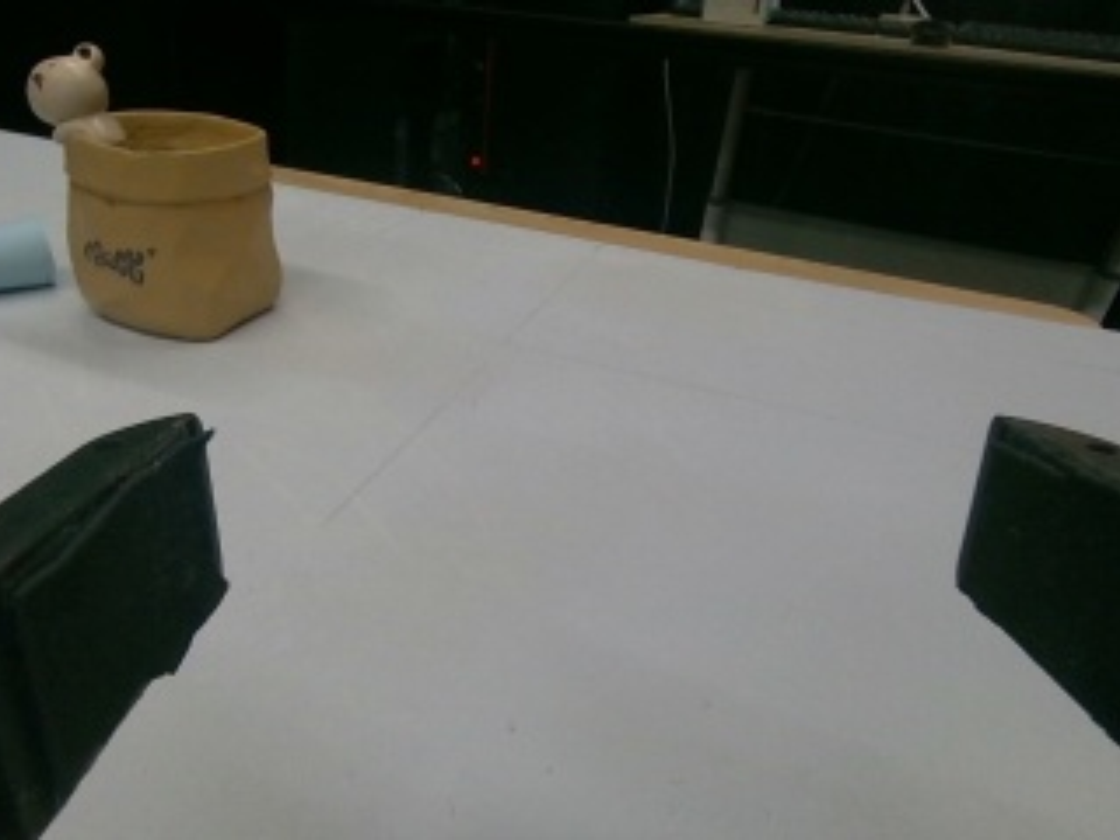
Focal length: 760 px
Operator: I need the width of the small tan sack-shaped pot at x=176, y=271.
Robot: 79 millimetres
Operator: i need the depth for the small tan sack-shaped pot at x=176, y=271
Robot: 296 millimetres
